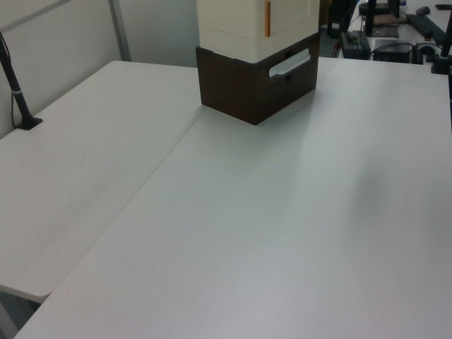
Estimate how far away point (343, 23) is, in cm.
107.1
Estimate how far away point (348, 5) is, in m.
0.977
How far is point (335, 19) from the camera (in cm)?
96.6
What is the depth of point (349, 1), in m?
0.977
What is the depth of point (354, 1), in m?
1.018
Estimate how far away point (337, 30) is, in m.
0.992
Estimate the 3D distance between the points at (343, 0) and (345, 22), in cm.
13.3
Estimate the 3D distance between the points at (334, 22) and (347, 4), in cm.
5.1
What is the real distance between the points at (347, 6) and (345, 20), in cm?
9.1
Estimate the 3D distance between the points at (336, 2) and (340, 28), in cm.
6.6
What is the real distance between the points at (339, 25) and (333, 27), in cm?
1.3
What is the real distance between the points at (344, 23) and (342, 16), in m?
0.097
